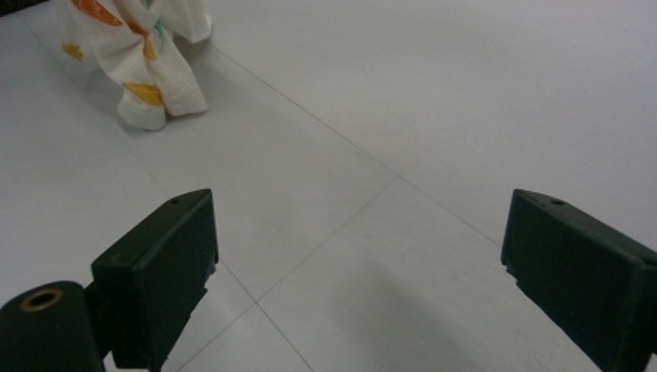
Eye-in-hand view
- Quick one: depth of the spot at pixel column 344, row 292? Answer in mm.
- About 143 mm
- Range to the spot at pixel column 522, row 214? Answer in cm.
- About 8.2 cm
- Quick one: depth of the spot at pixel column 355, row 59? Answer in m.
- About 0.241 m
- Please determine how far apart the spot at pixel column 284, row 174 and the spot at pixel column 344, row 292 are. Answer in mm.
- About 72 mm
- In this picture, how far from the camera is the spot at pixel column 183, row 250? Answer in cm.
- About 7.8 cm
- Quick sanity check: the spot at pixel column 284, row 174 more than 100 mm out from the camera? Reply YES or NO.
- YES
